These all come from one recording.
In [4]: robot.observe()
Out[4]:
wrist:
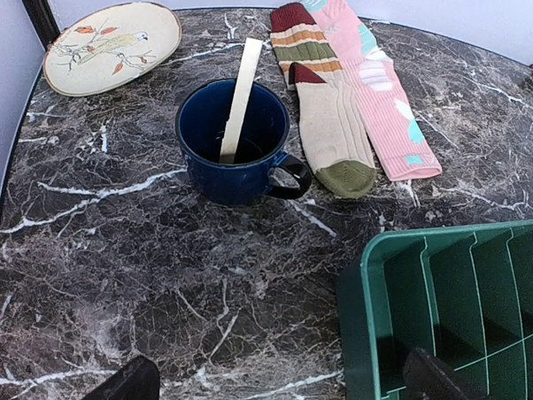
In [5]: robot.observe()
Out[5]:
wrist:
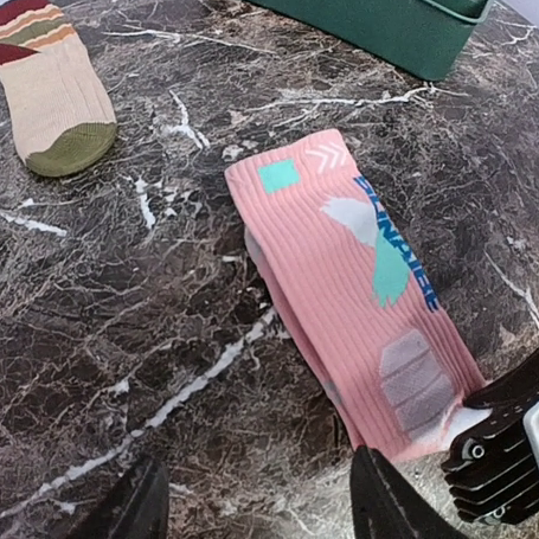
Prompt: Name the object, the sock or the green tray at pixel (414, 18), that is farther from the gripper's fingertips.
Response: The green tray.

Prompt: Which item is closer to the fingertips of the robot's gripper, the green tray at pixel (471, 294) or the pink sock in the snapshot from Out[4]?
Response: The green tray.

